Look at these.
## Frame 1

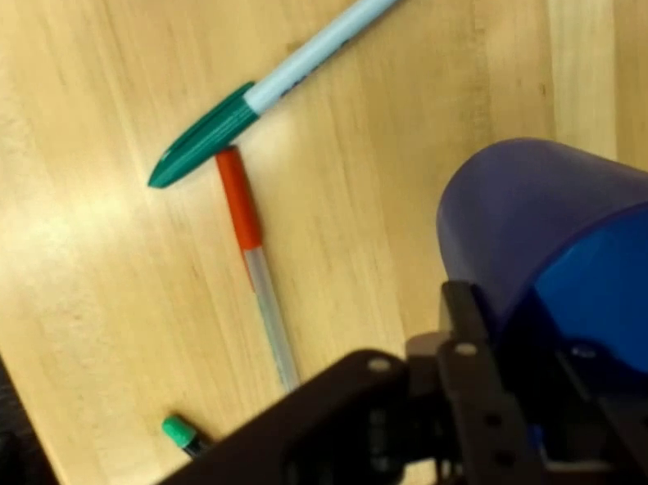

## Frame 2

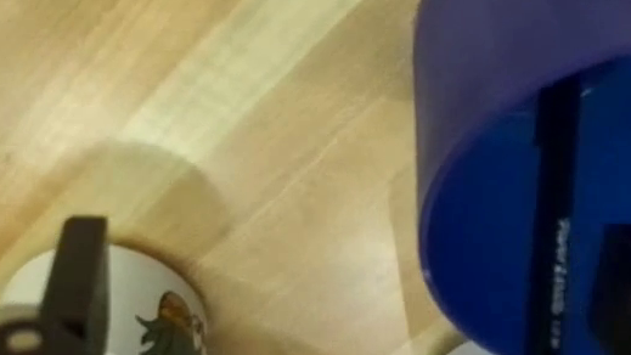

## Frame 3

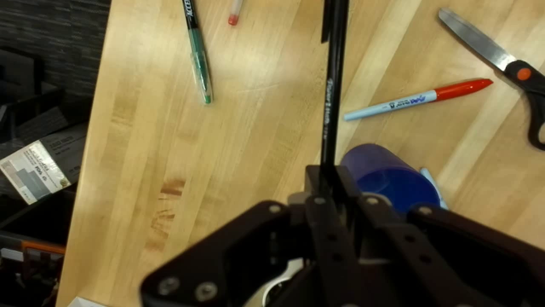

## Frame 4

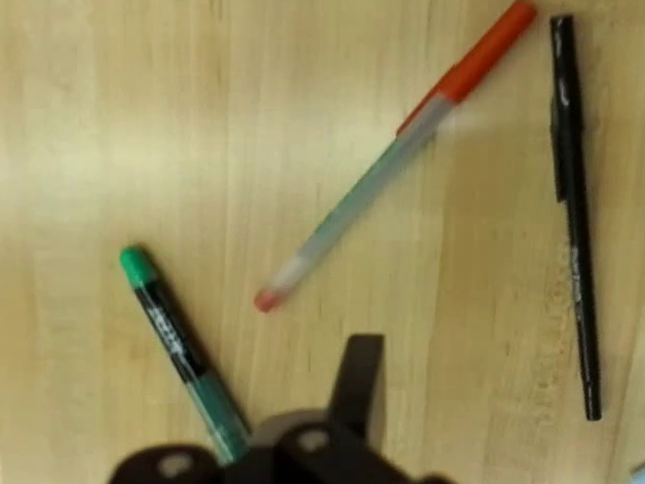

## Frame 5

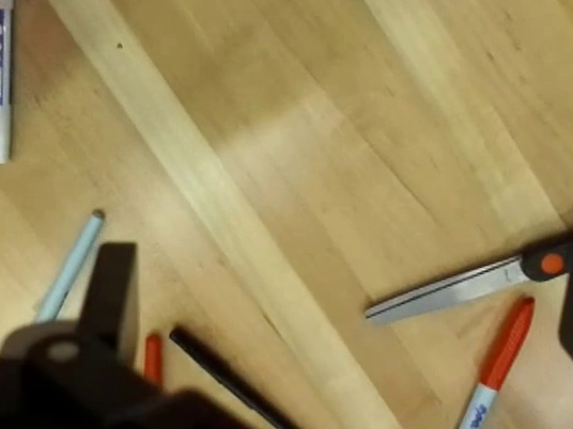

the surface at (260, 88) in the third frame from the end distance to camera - 337mm.
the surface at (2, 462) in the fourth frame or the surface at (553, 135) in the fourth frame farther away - The surface at (2, 462) in the fourth frame.
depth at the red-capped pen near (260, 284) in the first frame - 269mm.
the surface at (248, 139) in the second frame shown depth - 283mm.
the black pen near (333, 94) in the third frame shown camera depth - 152mm.
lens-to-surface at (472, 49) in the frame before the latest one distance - 259mm.
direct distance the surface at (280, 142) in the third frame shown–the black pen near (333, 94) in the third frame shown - 205mm.
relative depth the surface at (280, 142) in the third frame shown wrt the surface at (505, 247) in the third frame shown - 256mm.
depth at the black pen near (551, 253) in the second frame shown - 200mm.
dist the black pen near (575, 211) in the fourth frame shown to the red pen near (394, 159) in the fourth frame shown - 68mm.
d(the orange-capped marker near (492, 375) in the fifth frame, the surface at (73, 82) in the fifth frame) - 272mm.
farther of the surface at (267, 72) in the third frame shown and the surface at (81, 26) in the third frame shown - The surface at (81, 26) in the third frame shown.
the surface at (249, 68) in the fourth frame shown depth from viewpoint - 285mm.
